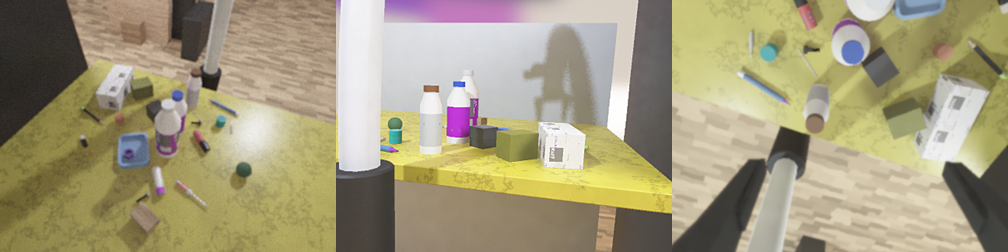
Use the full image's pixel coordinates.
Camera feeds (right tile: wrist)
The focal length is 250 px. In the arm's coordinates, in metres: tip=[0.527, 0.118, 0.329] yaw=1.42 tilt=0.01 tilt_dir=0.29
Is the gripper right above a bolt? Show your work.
Bolt: pixel (810, 49)
Going straight down, the gripper lands at: (840, 45)
Gap right in the picture: about -0.051 m
Gap up in the picture: about -0.031 m
Picture right, in the arm's axes = (cos(yaw), sin(yaw)) = (cos(1.42), sin(1.42)) = (0.150, 0.989)
Picture up, in the arm's axes = (-sin(yaw), cos(yaw)) = (-0.989, 0.150)
Move = gap right * picture right + gap up * picture up = -0.051 * (0.150, 0.989) + (-0.031) * (-0.989, 0.150) = (0.023, -0.055) m
Target = tip + move = (0.527, 0.118) + (0.023, -0.055) = (0.550, 0.063) m
Distance to move = sqrt(0.023^2 + (-0.055)^2) = 0.060 m
Lined up (within 0.02 m)? 0.060 >= 0.02, so no
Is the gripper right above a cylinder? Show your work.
Cylinder: pixel (769, 52)
Going straight down, the gripper lands at: (840, 45)
Gap right in the picture: about -0.120 m
Gap up in the picture: about -0.032 m
Picture right, in the arm's axes = (cos(yaw), sin(yaw)) = (cos(1.42), sin(1.42)) = (0.150, 0.989)
Picture up, in the arm's axes = (-sin(yaw), cos(yaw)) = (-0.989, 0.150)
Move = gap right * picture right + gap up * picture up = -0.120 * (0.150, 0.989) + (-0.032) * (-0.989, 0.150) = (0.014, -0.123) m
Target = tip + move = (0.527, 0.118) + (0.014, -0.123) = (0.541, -0.005) m
Distance to move = sqrt(0.014^2 + (-0.123)^2) = 0.124 m
Lined up (within 0.02 m)? 0.124 >= 0.02, so no
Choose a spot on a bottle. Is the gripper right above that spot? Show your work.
Bottle: pixel (851, 47)
Going straight down, the gripper lands at: (840, 45)
Gap right in the picture: about 0.014 m
Gap up in the picture: about 0.001 m
Picture right, in the arm's axes = (cos(yaw), sin(yaw)) = (cos(1.42), sin(1.42)) = (0.150, 0.989)
Picture up, in the arm's axes = (-sin(yaw), cos(yaw)) = (-0.989, 0.150)
Move = gap right * picture right + gap up * picture up = 0.014 * (0.150, 0.989) + 0.001 * (-0.989, 0.150) = (0.001, 0.014) m
Target = tip + move = (0.527, 0.118) + (0.001, 0.014) = (0.528, 0.132) m
Distance to move = sqrt(0.001^2 + 0.014^2) = 0.014 m
Lined up (within 0.02 m)? 0.014 < 0.02, so yes
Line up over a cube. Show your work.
Cube: pixel (879, 66)
Going straight down, the gripper lands at: (840, 45)
Gap right in the picture: about 0.072 m
Gap up in the picture: about -0.051 m
Picture right, in the arm's axes = (cos(yaw), sin(yaw)) = (cos(1.42), sin(1.42)) = (0.150, 0.989)
Picture up, in the arm's axes = (-sin(yaw), cos(yaw)) = (-0.989, 0.150)
Move = gap right * picture right + gap up * picture up = 0.072 * (0.150, 0.989) + (-0.051) * (-0.989, 0.150) = (0.061, 0.064) m
Target = tip + move = (0.527, 0.118) + (0.061, 0.064) = (0.588, 0.182) m
Distance to move = sqrt(0.061^2 + 0.064^2) = 0.088 m
Lined up before the move (within 0.02 m)? 0.088 >= 0.02, so no
